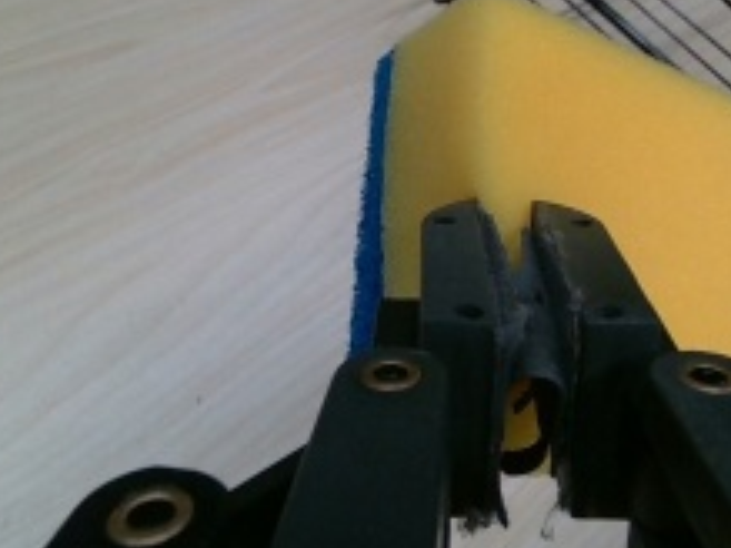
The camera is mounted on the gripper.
The estimated depth of the sponge seen at x=669, y=212 from the camera is 5.4 in.
From where the picture was taken, point x=248, y=416 is about 10.7 in away.
The depth of point x=265, y=208 is 12.4 in.
The distance between the lens and point x=702, y=395 is 2.6 in.
Point x=118, y=268 has a depth from the camera of 11.6 in.
The direct distance between the sponge seen at x=669, y=212 and point x=702, y=395 works out to 3.1 in.
